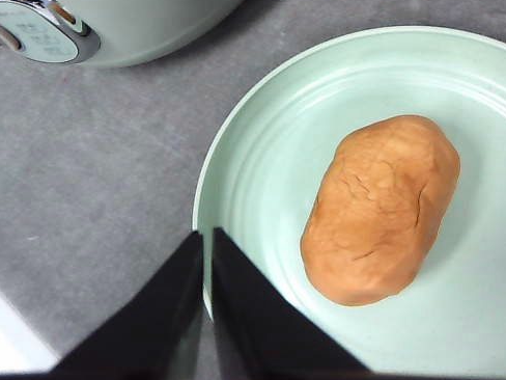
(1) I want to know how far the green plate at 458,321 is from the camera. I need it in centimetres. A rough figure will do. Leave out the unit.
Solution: 22
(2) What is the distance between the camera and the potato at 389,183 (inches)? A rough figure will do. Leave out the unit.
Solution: 8
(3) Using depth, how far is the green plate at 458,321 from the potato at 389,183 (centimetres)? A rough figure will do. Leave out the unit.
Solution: 8
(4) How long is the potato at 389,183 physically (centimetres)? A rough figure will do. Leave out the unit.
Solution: 9
